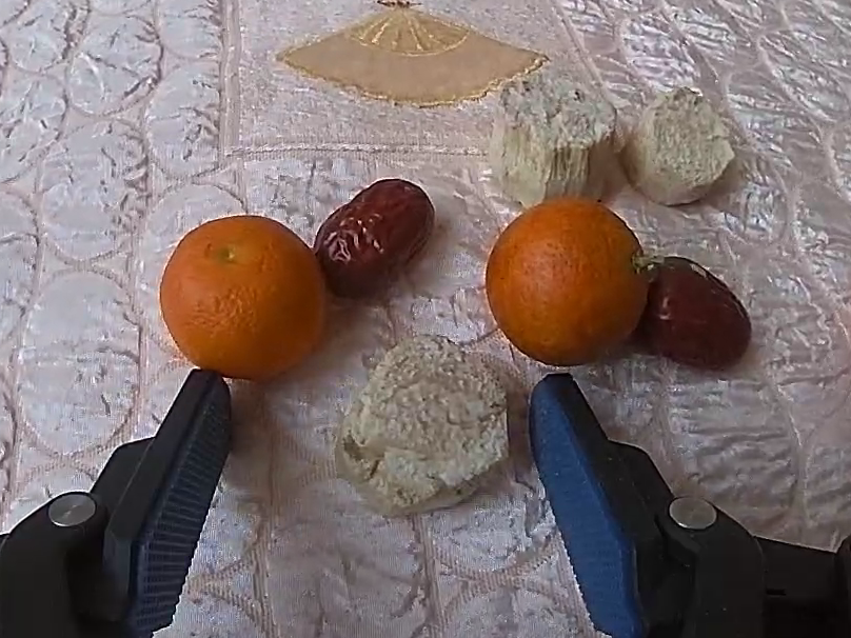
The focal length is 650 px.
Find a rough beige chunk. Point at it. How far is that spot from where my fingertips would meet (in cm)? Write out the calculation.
Where the fingertips would meet: pixel (376, 403), depth ≈ 13.1 cm
Rough beige chunk: pixel (424, 426), depth ≈ 10.8 cm
Forward = object depth − fingertip depth = 10.8 − 13.1 = -2.3 cm
Right of the fingertips ≈ 0.8 cm
Down from the fingertips ≈ -0.2 cm
Total distance = √(forward² + right² + down²) = √((-2.3)² + 0.8² + (-0.2)²) = 2.4 cm
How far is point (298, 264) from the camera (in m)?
0.119
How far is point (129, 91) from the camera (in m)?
0.173
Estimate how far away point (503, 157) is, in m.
0.149
